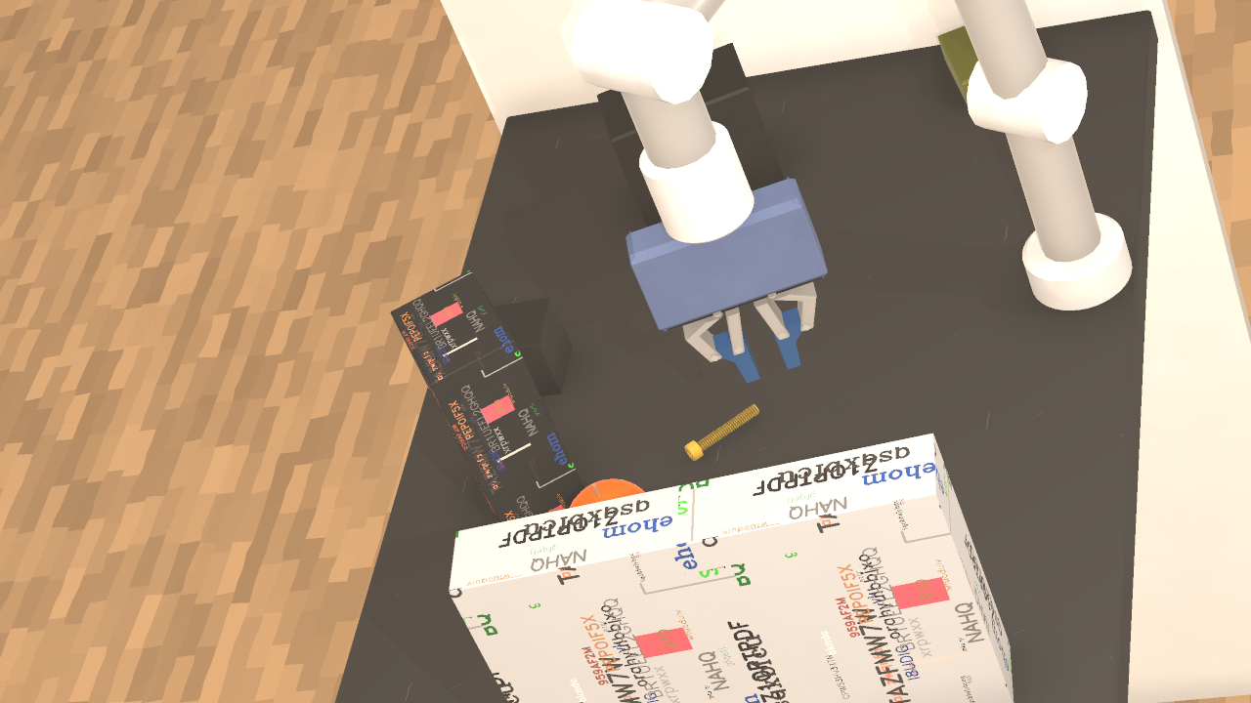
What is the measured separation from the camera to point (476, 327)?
6.269 ft

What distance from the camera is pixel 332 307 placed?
11.896 feet

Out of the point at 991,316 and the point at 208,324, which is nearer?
the point at 991,316

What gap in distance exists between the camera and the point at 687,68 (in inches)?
63.21

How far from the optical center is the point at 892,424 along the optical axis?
1.96 m

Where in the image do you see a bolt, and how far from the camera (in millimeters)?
(718, 434), 1994 millimeters

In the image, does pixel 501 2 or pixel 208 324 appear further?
pixel 208 324

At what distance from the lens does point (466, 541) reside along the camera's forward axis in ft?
5.66

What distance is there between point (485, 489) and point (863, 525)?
1.230 ft

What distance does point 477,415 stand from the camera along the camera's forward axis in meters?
1.91

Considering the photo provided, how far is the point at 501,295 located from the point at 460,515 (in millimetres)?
230

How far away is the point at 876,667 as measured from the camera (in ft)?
5.66

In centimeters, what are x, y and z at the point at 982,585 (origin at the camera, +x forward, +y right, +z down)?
(172.4, 21.1, 13.8)

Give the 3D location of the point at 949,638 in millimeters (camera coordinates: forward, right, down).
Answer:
(1706, 189, 167)

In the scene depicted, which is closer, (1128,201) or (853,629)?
(853,629)

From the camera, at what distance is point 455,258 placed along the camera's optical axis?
142.39 inches

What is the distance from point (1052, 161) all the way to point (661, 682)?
0.44 m

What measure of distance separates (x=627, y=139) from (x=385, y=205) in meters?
1.64
